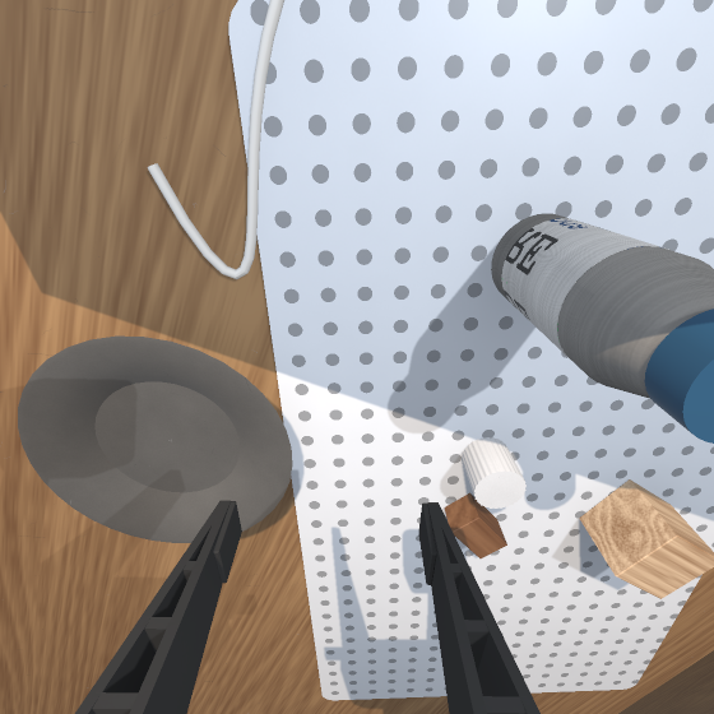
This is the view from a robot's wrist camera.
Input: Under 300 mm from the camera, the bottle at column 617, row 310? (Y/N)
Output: Y
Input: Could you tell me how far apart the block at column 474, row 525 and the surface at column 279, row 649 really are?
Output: ~228 mm
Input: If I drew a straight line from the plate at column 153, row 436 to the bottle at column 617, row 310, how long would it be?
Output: My estimate is 229 mm.
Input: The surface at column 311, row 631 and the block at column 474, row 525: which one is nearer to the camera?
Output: That would be the block at column 474, row 525.
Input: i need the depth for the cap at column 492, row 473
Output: 212 mm from the camera.
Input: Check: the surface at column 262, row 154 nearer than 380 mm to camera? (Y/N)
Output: Y
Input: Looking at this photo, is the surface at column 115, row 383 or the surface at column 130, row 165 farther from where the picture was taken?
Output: The surface at column 115, row 383 is the more distant one.
